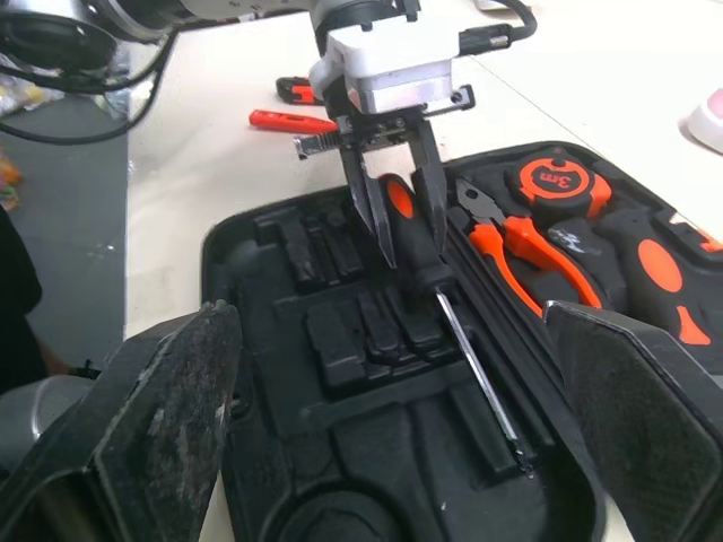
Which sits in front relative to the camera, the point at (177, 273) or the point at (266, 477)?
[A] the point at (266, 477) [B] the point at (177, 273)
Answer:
A
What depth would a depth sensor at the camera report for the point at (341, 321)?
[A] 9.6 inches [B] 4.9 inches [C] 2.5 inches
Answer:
A
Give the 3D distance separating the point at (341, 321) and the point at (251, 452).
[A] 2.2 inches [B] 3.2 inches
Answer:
B
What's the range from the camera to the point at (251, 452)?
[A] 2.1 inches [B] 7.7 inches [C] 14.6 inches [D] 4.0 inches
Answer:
B
